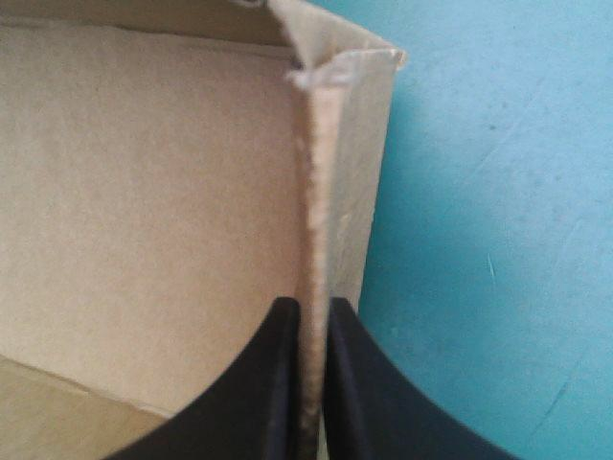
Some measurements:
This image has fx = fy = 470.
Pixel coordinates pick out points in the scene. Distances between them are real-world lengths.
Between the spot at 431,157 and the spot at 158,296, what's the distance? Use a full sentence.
The distance of the spot at 431,157 from the spot at 158,296 is about 14 centimetres.
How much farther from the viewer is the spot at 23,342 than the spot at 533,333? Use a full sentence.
The depth gap between the spot at 533,333 and the farther spot at 23,342 is 5 centimetres.
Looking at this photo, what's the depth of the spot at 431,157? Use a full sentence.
Relative to the camera, the spot at 431,157 sits at a depth of 20 centimetres.
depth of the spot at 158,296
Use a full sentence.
The z-distance from the camera to the spot at 158,296 is 22 centimetres.
